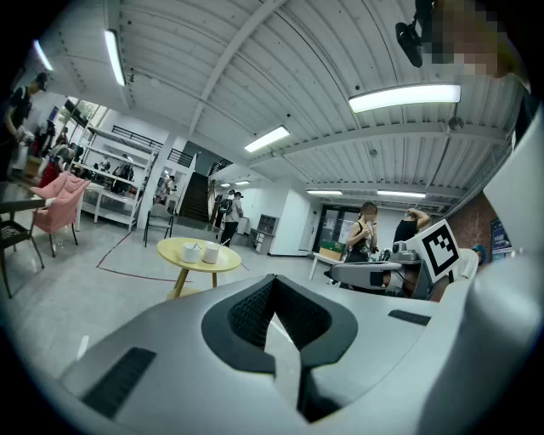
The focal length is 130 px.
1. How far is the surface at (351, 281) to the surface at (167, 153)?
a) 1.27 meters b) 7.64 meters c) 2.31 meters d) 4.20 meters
d
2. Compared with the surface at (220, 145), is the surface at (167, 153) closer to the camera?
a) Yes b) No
a
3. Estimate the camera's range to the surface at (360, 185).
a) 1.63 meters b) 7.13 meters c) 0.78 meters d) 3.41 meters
d
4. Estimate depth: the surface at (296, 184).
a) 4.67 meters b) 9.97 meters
a
